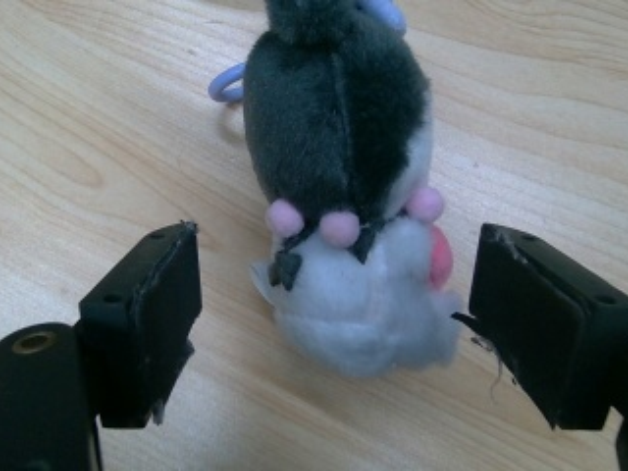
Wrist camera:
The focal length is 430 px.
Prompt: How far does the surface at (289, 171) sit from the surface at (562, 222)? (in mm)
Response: It's about 121 mm.

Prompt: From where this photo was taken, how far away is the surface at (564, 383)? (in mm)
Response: It's about 72 mm away.

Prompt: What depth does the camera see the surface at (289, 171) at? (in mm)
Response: Depth: 99 mm.

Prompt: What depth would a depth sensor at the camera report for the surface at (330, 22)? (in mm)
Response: That's 91 mm.

